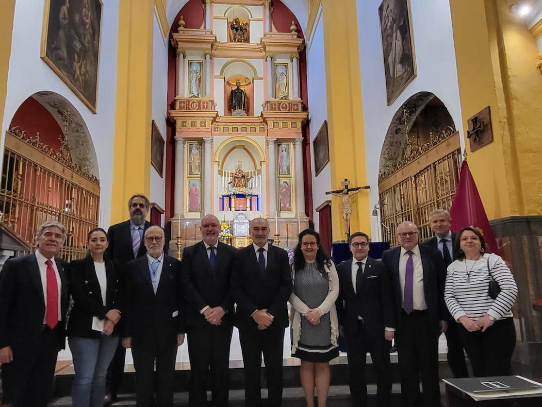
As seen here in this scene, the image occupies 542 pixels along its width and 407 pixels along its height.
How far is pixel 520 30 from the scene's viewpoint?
397 centimetres

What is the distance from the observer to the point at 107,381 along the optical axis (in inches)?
113

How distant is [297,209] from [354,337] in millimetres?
8657

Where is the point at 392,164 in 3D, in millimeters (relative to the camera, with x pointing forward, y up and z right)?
(7907, 801, 2499)

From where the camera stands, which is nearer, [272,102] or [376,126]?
[376,126]

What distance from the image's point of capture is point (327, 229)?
10184 mm

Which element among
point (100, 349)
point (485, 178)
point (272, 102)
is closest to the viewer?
point (100, 349)

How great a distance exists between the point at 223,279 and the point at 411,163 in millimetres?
5062

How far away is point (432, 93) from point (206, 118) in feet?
23.6

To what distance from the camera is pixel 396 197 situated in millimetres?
7293

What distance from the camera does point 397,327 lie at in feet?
8.78

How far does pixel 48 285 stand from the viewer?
220 cm

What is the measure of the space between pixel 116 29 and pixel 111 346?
24.6 feet

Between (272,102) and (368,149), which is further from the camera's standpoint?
(272,102)

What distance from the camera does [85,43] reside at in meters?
6.42

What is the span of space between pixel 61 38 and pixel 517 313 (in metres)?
6.65

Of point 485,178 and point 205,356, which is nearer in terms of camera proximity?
point 205,356

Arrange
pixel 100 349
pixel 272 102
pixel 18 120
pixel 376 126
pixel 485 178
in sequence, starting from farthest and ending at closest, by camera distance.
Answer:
pixel 272 102 → pixel 376 126 → pixel 18 120 → pixel 485 178 → pixel 100 349

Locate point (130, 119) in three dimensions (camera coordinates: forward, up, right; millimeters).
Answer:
(7965, 1749, -2924)

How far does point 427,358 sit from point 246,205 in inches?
359

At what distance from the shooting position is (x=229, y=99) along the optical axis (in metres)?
12.4

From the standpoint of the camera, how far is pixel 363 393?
2624mm

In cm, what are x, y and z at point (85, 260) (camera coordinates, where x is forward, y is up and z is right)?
(239, -36, -116)
